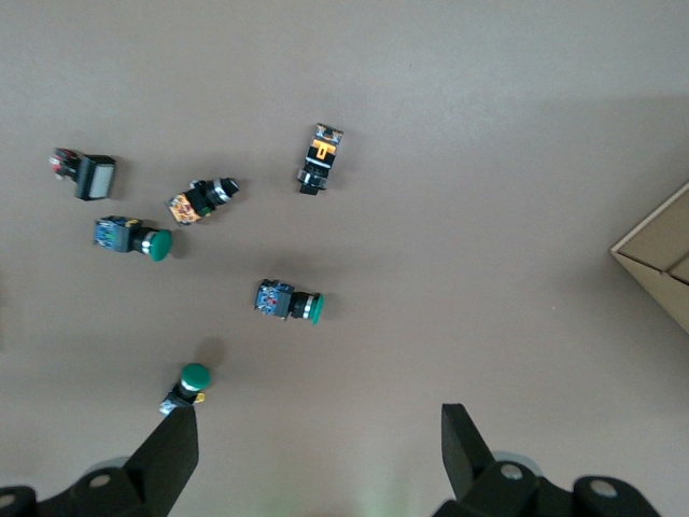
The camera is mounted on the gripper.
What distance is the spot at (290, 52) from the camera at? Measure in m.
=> That's 0.440 m.
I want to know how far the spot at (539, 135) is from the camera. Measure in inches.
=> It's roughly 18.0 in from the lens.
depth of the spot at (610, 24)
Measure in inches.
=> Depth: 16.7 in.
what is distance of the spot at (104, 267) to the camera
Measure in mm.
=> Close to 520 mm.
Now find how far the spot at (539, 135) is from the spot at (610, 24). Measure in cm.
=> Roughly 12.4 cm.
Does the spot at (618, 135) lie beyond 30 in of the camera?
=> No.
